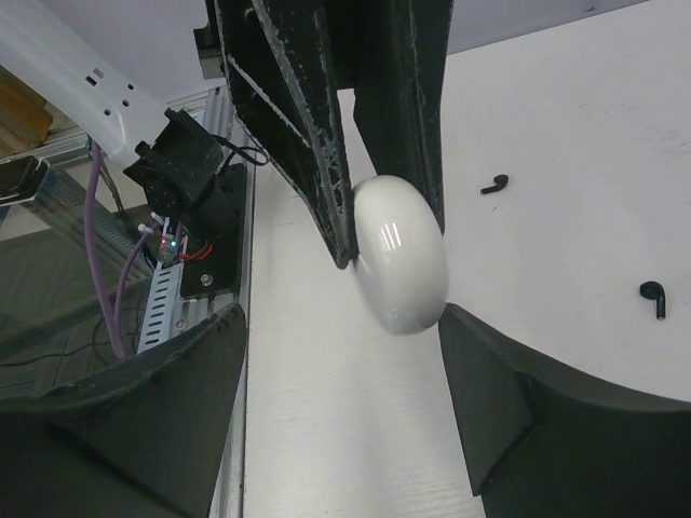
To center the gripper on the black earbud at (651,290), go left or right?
Should be right.
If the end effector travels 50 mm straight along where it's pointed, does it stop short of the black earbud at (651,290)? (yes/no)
Yes
